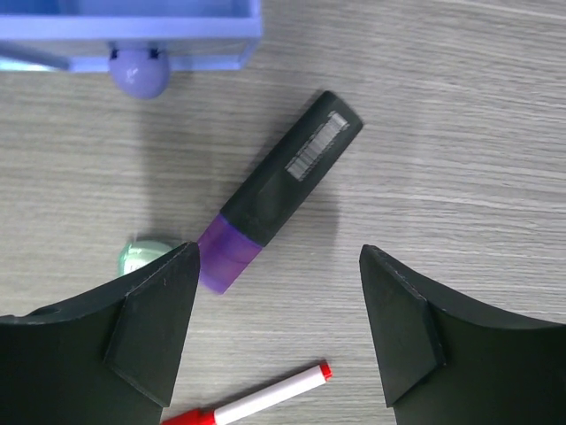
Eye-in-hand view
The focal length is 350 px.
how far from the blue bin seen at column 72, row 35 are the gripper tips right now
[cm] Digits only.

10.3

